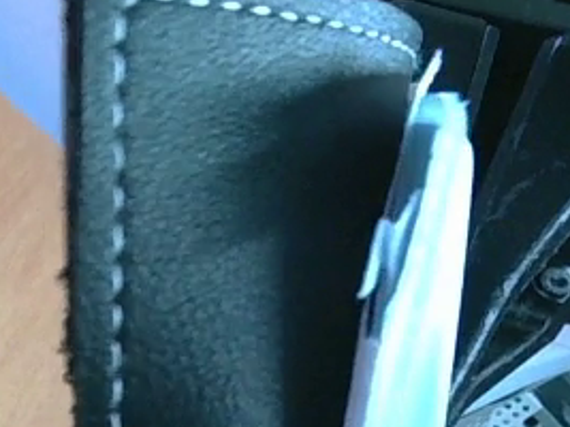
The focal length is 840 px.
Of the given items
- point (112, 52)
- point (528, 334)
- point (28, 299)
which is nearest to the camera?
point (112, 52)

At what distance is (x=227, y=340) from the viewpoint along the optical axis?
70 millimetres

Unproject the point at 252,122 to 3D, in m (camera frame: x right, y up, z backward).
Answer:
(-0.003, 0.007, -0.067)

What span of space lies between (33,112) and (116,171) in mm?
799

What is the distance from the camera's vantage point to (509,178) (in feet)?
0.44

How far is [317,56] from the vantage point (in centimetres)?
7.0

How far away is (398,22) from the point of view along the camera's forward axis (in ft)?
0.25

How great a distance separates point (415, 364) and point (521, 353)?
82 mm

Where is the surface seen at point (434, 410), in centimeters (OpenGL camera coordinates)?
(1.7, -2.3, -9.6)

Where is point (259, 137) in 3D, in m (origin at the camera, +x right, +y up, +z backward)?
(-0.002, 0.006, -0.067)

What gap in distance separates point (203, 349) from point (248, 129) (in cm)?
1.8

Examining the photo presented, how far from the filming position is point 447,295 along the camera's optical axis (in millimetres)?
91

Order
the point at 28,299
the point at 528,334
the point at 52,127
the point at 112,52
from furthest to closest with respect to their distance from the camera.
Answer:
the point at 52,127 > the point at 28,299 > the point at 528,334 > the point at 112,52

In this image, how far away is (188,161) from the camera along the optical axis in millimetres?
64

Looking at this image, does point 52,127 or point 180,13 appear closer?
point 180,13

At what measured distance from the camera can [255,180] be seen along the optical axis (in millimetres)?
68

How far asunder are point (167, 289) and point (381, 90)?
2.6 cm

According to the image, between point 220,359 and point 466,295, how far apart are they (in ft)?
0.22

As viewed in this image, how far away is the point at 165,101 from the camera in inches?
2.46

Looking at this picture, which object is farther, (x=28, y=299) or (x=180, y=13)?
(x=28, y=299)

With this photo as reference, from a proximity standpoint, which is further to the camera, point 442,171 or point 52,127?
point 52,127

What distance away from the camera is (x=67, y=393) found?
0.61 metres
